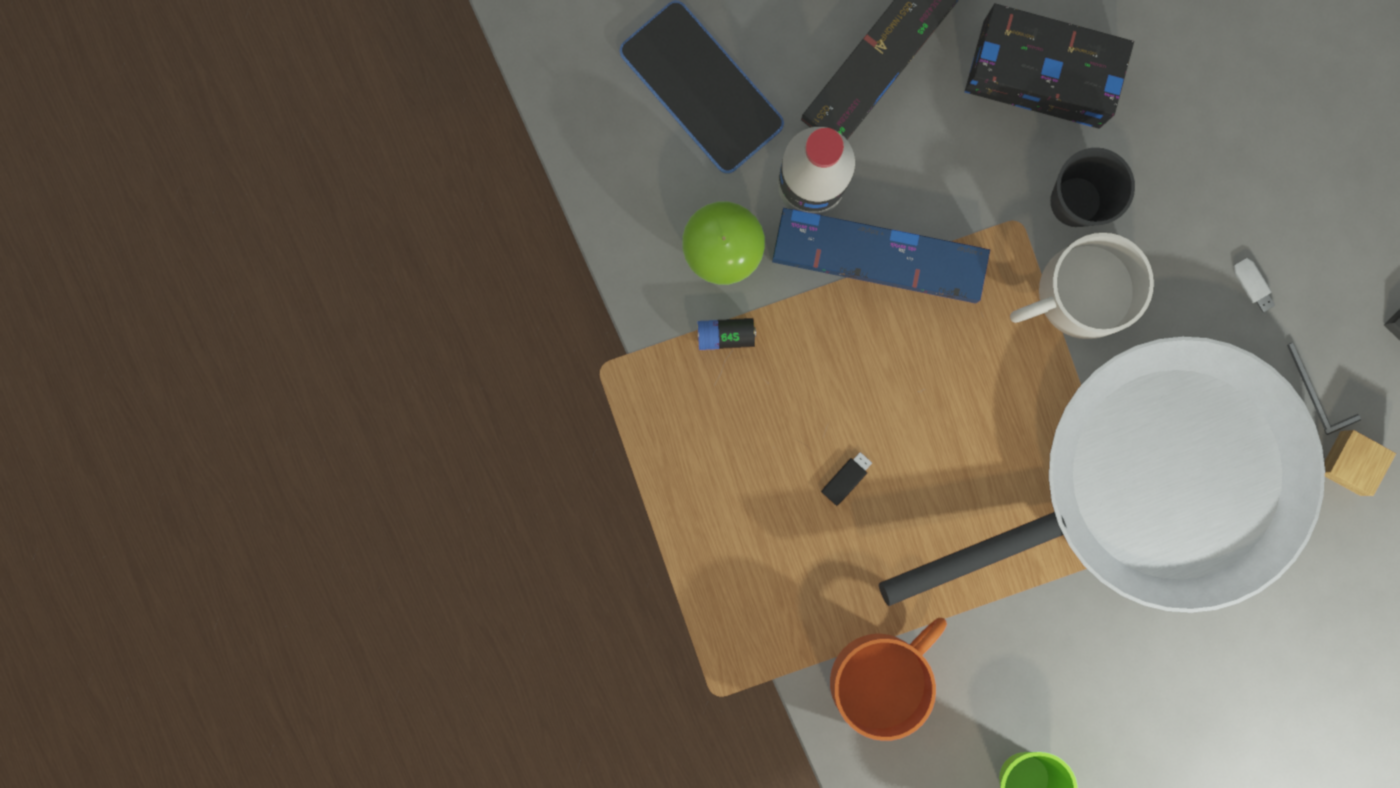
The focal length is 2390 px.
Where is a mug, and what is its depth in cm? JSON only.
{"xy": [886, 683], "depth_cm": 211.5}
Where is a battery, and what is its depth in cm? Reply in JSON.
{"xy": [726, 333], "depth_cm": 210.5}
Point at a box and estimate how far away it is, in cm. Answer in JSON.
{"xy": [1049, 66], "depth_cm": 205.9}
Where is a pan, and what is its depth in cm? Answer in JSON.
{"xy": [1170, 480], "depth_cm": 212.2}
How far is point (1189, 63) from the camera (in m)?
2.14
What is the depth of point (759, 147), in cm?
213.0
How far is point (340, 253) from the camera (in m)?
2.93
